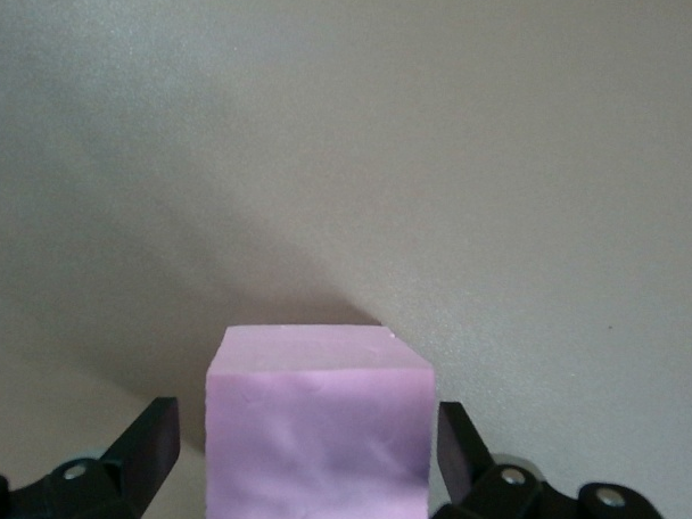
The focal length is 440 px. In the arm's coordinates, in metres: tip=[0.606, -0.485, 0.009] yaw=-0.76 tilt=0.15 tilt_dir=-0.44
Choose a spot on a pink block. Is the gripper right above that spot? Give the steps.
Pink block: at (320, 428)
Going straight down, the gripper lands at: (309, 423)
Error right in the image ≈ -0.001 m
Error up in the image ≈ 0.020 m
Image right, in the arm's axes = (cos(yaw), sin(yaw)) = (cos(-0.76), sin(-0.76)) = (0.725, -0.689)
Image up, in the arm's axes = (-sin(yaw), cos(yaw)) = (0.689, 0.725)
Move = error right × image right + error up × image up = -0.001 × (0.725, -0.689) + 0.020 × (0.689, 0.725) = (0.013, 0.015) m
Goal = tip + move = (0.606, -0.485) + (0.013, 0.015) = (0.619, -0.470) m
Length of the move = √(0.013² + 0.015²) = 0.01985 m
Lined up (within 0.02 m)? 0.01985 < 0.02, so yes
